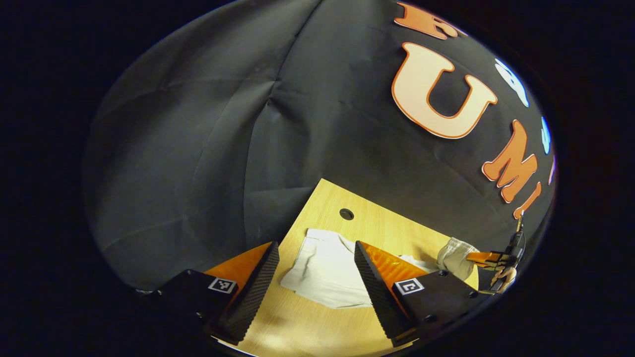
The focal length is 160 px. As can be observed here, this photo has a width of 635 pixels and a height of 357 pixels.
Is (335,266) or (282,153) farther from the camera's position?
(282,153)

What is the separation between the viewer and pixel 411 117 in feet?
1.03

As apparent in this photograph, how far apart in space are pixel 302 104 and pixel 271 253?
38.0 cm

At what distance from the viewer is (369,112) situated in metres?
0.36

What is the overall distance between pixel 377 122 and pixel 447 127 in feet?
0.64

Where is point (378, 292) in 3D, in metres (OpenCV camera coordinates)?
(0.038, 0.079, 0.071)

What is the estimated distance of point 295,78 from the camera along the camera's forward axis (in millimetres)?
311

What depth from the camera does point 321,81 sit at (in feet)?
1.04

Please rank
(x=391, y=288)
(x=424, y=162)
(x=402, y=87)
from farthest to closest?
(x=424, y=162) → (x=402, y=87) → (x=391, y=288)

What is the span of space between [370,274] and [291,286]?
209 millimetres

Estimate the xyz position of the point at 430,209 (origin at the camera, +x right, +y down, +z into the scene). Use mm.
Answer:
(418, 118, 475)

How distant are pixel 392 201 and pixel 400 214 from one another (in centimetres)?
8.2

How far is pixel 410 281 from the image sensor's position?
63 millimetres

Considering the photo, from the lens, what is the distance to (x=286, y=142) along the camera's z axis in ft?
1.43

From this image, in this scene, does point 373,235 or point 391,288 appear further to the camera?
point 373,235

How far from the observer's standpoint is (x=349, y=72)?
29.1 centimetres

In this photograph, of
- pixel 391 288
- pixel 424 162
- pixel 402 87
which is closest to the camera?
pixel 391 288

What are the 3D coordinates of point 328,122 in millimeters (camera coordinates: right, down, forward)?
(28, -180, 397)

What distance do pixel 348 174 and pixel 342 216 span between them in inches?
6.26

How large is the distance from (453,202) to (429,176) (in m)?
0.17

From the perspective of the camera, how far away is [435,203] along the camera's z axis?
0.45 metres

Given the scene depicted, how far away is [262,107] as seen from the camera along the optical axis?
1.198 ft

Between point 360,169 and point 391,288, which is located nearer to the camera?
point 391,288
